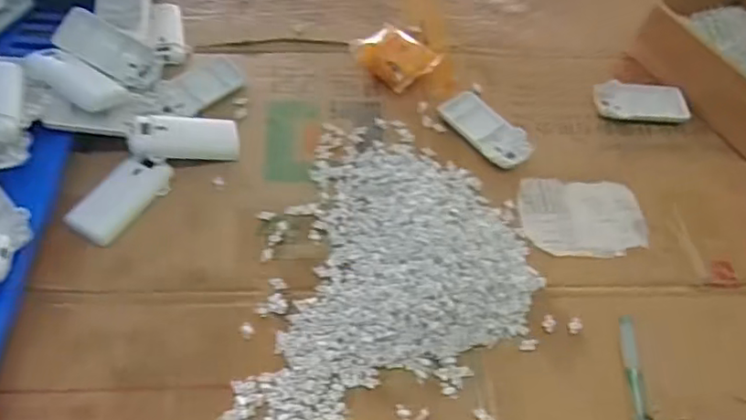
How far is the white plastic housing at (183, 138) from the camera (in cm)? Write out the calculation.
Endpoints: (127, 136), (239, 139)
Actual size ≈ 10.4 cm
Size in the image = √((239 - 127)² + (139 - 136)²) = 112 px
Focal length ≈ 590 px
Distance = focal length × actual size / size in the image = 590 × 10.4 / 112 = 54.8 cm
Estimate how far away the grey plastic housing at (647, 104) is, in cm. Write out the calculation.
Endpoints: (593, 98), (688, 104)
Actual size ≈ 10.1 cm
Size in the image = √((688 - 593)² + (104 - 98)²) = 95 px
Distance = focal length × actual size / size in the image = 590 × 10.1 / 95 = 62.7 cm
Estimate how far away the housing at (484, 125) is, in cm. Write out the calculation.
Endpoints: (450, 98), (525, 160)
Actual size ≈ 9.8 cm
Size in the image = √((525 - 450)² + (160 - 98)²) = 97 px
Distance = focal length × actual size / size in the image = 590 × 9.8 / 97 = 59.6 cm
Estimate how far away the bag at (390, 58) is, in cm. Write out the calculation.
Endpoints: (354, 40), (413, 82)
Actual size ≈ 7.7 cm
Size in the image = √((413 - 354)² + (82 - 40)²) = 72 px
Distance = focal length × actual size / size in the image = 590 × 7.7 / 72 = 63.1 cm
